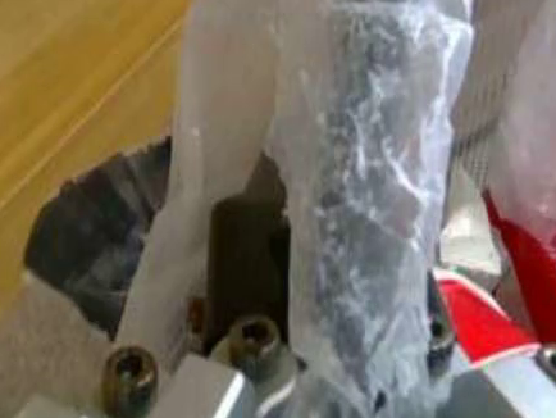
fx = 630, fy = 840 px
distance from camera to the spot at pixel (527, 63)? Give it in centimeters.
22.3 centimeters
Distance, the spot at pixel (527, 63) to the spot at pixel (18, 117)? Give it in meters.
0.336 meters
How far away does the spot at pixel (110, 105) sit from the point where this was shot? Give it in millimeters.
458 millimeters
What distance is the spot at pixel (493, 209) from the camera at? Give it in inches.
9.4 inches
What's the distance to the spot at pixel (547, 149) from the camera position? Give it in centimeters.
22.5 centimeters
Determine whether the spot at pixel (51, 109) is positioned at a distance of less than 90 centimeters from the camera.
yep
